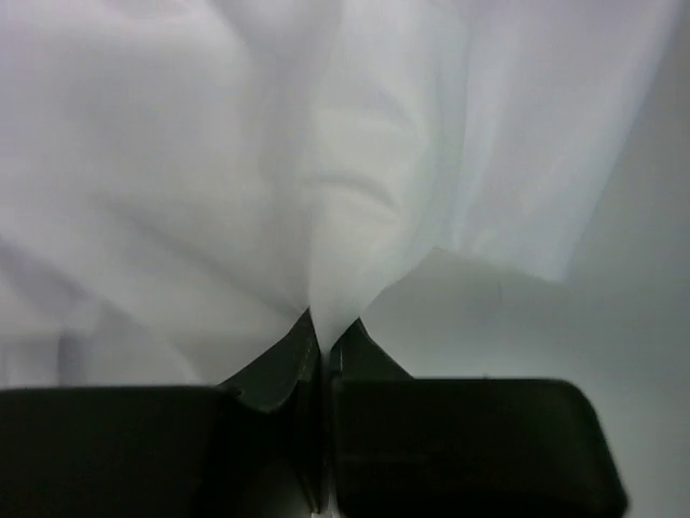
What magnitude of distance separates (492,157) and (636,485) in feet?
0.514

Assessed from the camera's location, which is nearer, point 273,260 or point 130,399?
point 130,399

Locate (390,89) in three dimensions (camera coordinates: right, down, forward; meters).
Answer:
(0.015, -0.063, 0.151)

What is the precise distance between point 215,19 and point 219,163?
50 mm

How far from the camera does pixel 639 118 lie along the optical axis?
155mm

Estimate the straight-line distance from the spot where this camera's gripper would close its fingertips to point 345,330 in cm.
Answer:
3.8

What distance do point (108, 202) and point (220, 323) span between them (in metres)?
0.065

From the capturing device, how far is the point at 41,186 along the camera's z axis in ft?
0.542

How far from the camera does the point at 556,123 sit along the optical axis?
0.155 meters

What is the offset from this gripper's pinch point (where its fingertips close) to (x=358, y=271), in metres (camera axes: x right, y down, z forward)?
(0.010, -0.014, 0.012)

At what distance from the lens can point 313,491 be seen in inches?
3.04

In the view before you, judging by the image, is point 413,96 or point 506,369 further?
point 506,369

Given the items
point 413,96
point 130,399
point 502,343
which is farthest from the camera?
point 502,343

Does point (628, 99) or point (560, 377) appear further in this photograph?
point (560, 377)

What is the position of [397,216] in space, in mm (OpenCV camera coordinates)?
(19, -18, 160)

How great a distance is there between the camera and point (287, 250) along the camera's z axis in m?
0.167

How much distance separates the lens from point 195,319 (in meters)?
0.173

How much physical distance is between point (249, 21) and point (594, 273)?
163 mm

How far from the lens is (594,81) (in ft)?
0.499

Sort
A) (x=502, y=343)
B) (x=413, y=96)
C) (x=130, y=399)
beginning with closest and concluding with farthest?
(x=130, y=399) < (x=413, y=96) < (x=502, y=343)

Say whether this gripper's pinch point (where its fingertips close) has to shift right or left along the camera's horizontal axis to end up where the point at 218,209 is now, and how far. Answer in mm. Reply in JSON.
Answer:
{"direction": "left", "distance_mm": 45}

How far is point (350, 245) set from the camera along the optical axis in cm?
16.2

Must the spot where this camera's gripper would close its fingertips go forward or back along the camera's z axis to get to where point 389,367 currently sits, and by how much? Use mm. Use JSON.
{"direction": "back", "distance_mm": 63}

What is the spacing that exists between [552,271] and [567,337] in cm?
2.9

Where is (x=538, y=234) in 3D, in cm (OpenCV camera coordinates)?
(7.4, -1.2, 16.3)

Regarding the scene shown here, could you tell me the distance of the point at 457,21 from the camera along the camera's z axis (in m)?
0.149

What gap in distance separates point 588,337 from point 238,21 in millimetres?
182
